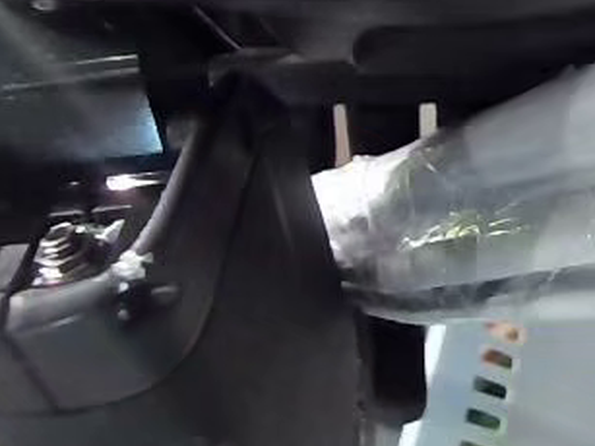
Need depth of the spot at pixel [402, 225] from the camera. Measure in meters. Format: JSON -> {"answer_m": 0.078}
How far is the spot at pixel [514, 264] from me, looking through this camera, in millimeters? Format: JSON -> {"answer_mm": 68}
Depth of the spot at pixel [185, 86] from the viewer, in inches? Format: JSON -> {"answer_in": 2.4}
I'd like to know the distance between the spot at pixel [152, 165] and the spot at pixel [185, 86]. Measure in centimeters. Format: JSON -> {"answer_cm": 0.9}
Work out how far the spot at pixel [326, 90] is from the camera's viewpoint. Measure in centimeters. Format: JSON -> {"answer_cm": 6.8}
